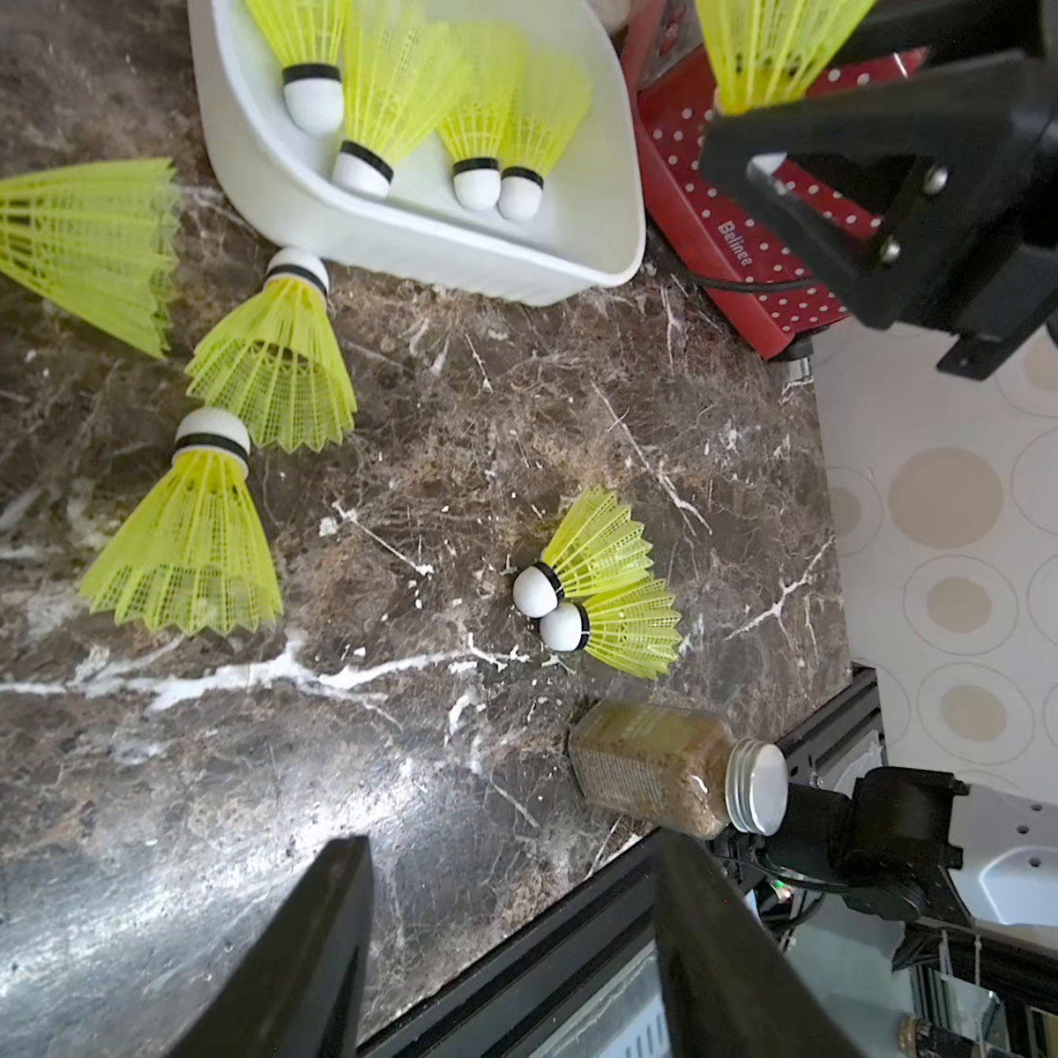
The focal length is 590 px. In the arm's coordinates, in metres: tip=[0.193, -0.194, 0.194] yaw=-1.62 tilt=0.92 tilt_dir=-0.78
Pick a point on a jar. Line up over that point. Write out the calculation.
Jar: pixel (670, 779)
Spot straight below the gripper: (196, 729)
Error right in the image ≈ 0.212 m
Error up in the image ≈ -0.037 m
Image right, in the arm's axes = (cos(yaw), sin(yaw)) = (cos(-1.62), sin(-1.62)) = (-0.049, -0.999)
Image up, in the arm's axes = (-sin(yaw), cos(yaw)) = (0.999, -0.049)
Move = error right × image right + error up × image up = 0.212 × (-0.049, -0.999) + (-0.037) × (0.999, -0.049) = (-0.047, -0.210) m
New position = tip + move = (0.193, -0.194) + (-0.047, -0.210) = (0.146, -0.404) m
Length of the move = √((-0.047)² + (-0.210)²) = 0.215 m
Lined up before moving (within 0.02 m)? 0.215 ≥ 0.02, so no
